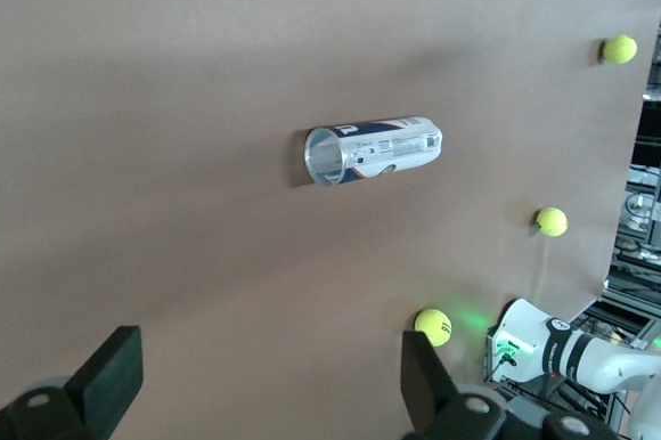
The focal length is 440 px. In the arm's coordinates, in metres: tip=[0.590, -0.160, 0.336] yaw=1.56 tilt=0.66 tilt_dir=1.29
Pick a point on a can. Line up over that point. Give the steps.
Can: at (343, 154)
Spot straight below the gripper: (79, 186)
Gap right in the image ≈ 0.289 m
Gap up in the image ≈ 0.004 m
Image right, in the arm's axes = (cos(yaw), sin(yaw)) = (cos(1.56), sin(1.56)) = (0.011, 1.000)
Image up, in the arm's axes = (-sin(yaw), cos(yaw)) = (-1.000, 0.011)
Move = gap right × image right + gap up × image up = 0.289 × (0.011, 1.000) + 0.004 × (-1.000, 0.011) = (-0.001, 0.289) m
Target = tip + move = (0.590, -0.160) + (-0.001, 0.289) = (0.589, 0.129) m
Length of the move = √((-0.001)² + 0.289²) = 0.289 m
Lined up to begin with (within 0.02 m)? 0.289 ≥ 0.02, so no
